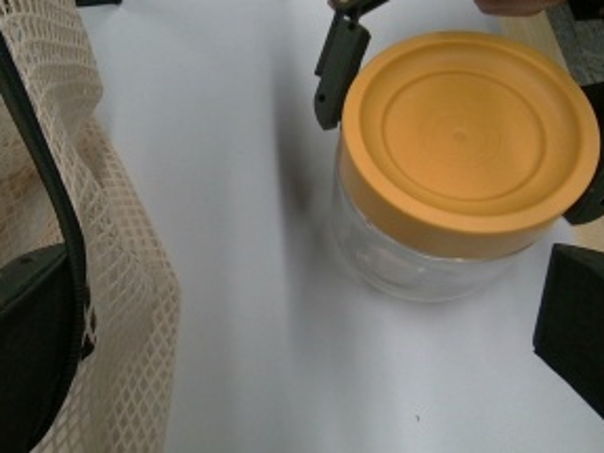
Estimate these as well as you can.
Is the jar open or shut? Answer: shut
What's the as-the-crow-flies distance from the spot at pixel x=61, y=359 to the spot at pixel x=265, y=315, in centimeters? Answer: 14.0 cm
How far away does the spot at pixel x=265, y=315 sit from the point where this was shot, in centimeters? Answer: 21.3 cm
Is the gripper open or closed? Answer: open, around the jar
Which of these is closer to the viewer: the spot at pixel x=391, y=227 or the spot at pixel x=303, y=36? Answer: the spot at pixel x=391, y=227
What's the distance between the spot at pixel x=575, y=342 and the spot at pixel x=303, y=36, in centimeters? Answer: 25.1 cm
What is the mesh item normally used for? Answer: carrying or holding things
